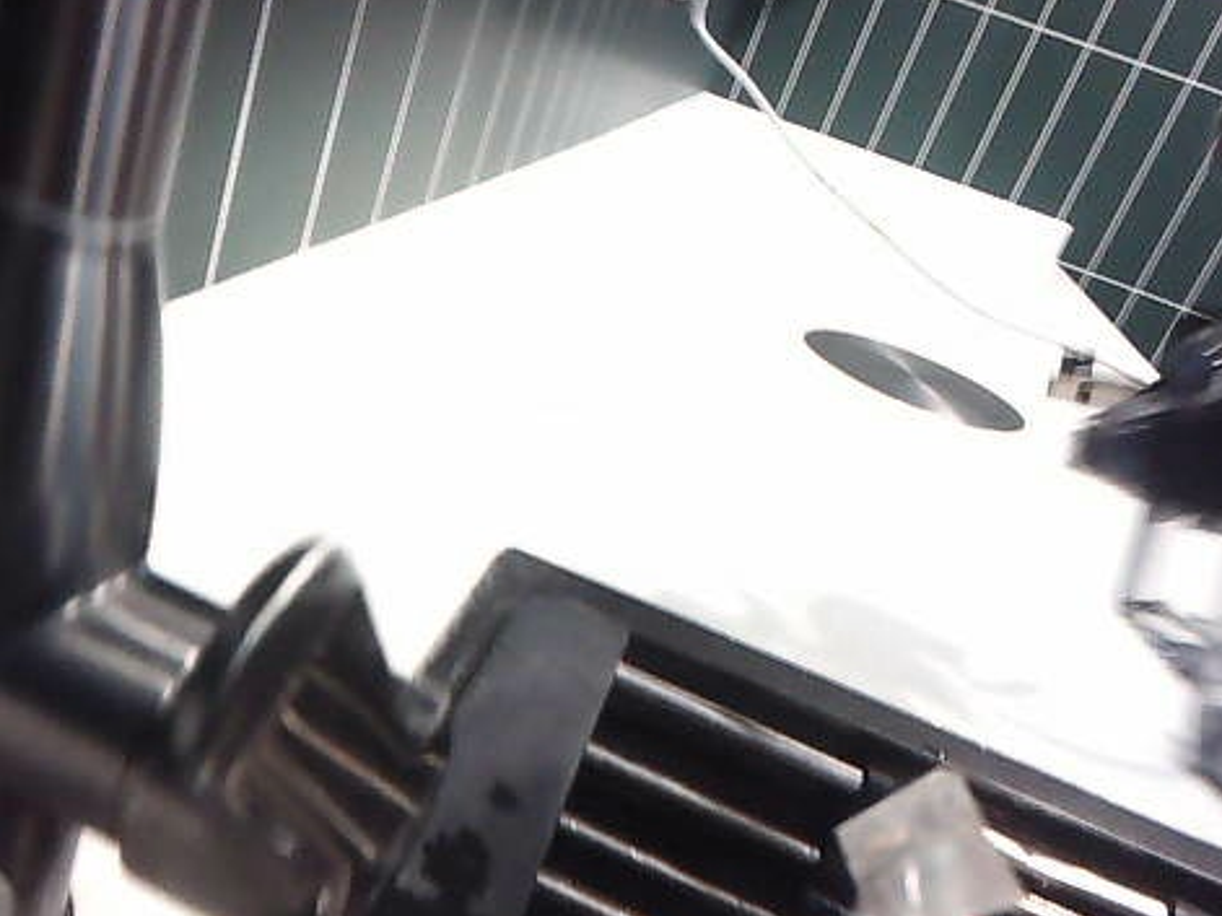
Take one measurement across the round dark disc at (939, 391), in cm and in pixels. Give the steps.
Actual span ~ 16.2 cm
Opposite edges: (808, 335), (1020, 426)
Span in the image = sqrt((1020 - 808)**2 + (426 - 335)**2) = 231 px
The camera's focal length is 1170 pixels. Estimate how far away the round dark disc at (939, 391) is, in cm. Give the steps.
Distance from the camera = focal length * actual span / span in the image = 1170 * 16.2 / 231 = 82.1 cm
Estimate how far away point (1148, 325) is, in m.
1.81
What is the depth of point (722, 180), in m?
1.41
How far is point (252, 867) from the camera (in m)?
0.15
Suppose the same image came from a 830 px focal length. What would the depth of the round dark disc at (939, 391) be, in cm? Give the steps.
Distance from the camera = focal length * actual span / span in the image = 830 * 16.2 / 231 = 58.2 cm
